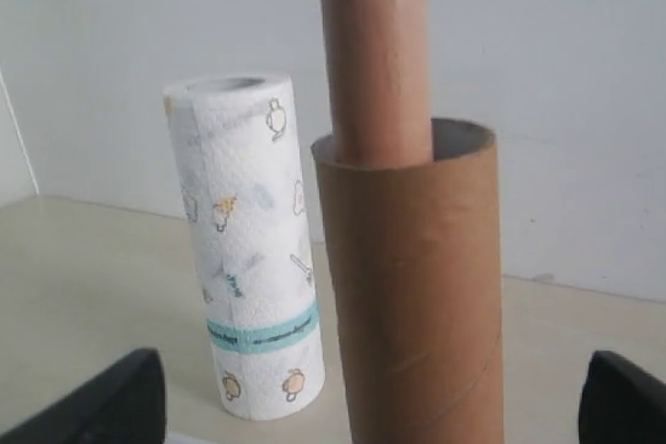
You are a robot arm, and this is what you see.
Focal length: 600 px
**Question:** I'm about to grab the paper towel roll at (246,239). How wide is it?
1: 8 cm 2: 15 cm
**Answer:** 1

**Question:** How long is the paper towel roll at (246,239), measured along its longest visible side?
1: 25 cm 2: 18 cm
**Answer:** 1

